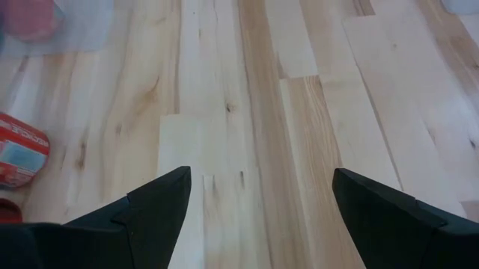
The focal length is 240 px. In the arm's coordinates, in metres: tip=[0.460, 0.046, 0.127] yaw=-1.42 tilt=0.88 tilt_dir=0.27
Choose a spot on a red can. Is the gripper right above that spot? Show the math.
Red can: at (24, 141)
Going straight down, the gripper lands at: (272, 224)
Error right in the image ≈ -0.219 m
Error up in the image ≈ 0.066 m
Image right, in the arm's axes = (cos(yaw), sin(yaw)) = (cos(-1.42), sin(-1.42)) = (0.150, -0.989)
Image up, in the arm's axes = (-sin(yaw), cos(yaw)) = (0.989, 0.150)
Move = error right * image right + error up * image up = -0.219 * (0.150, -0.989) + 0.066 * (0.989, 0.150) = (0.032, 0.226) m
Target = tip + move = (0.460, 0.046) + (0.032, 0.226) = (0.492, 0.272) m
Length of the move = sqrt(0.032^2 + 0.226^2) = 0.228 m
Lined up (within 0.02 m)? 0.228 >= 0.02, so no
